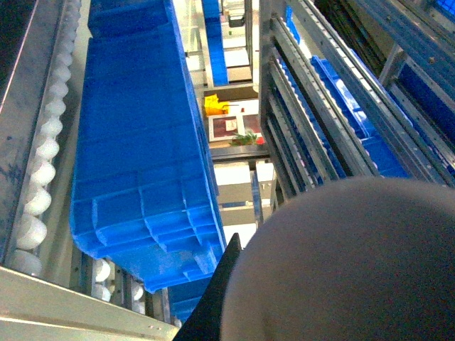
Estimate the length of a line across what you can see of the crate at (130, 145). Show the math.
Physical span ≈ 45.3 cm
Endpoints: (108, 37), (160, 288)
Span in the image = sqrt((160 - 108)^2 + (288 - 37)^2) = 256 px
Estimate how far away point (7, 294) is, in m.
0.198
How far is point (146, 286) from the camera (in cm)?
49.1
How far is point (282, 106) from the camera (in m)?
1.176
